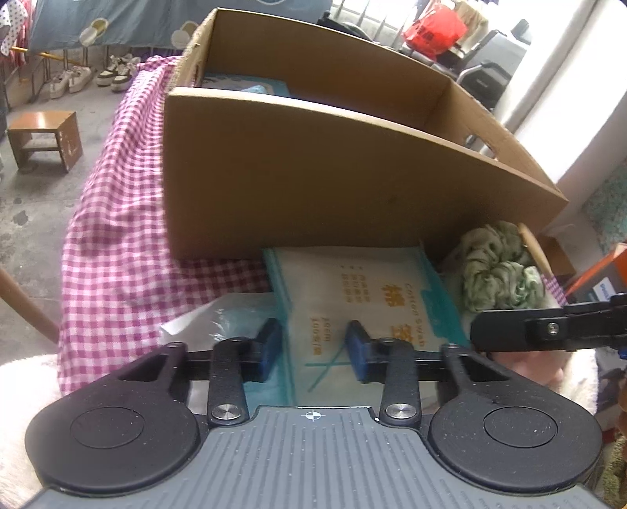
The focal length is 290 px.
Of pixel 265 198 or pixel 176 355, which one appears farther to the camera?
pixel 265 198

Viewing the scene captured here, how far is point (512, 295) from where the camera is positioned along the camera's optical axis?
0.514 ft

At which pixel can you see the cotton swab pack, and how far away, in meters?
(352, 297), 0.170 meters

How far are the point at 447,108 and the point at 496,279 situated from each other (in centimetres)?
33.1

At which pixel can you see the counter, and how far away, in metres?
[117,234], 0.167 metres

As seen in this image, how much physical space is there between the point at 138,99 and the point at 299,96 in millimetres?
216

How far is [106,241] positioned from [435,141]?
210 mm

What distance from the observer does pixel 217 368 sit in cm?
8.2

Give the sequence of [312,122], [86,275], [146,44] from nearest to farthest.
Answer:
[312,122] < [86,275] < [146,44]

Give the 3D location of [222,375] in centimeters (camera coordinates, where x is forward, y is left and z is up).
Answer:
(7.7, 2.7, -3.4)

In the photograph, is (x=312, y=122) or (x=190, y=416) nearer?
(x=190, y=416)

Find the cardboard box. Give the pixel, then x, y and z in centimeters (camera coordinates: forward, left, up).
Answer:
(314, 175), at (14.1, 0.1, 4.1)

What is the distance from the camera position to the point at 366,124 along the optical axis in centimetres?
12.1

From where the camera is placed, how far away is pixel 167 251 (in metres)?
0.176

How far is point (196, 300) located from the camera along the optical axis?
166 millimetres

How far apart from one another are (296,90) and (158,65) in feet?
0.723

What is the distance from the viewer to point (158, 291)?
0.517 ft

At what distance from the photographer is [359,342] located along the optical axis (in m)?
0.114

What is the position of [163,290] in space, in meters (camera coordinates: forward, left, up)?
(0.159, 0.093, -0.019)

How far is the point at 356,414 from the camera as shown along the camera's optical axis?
0.202 feet
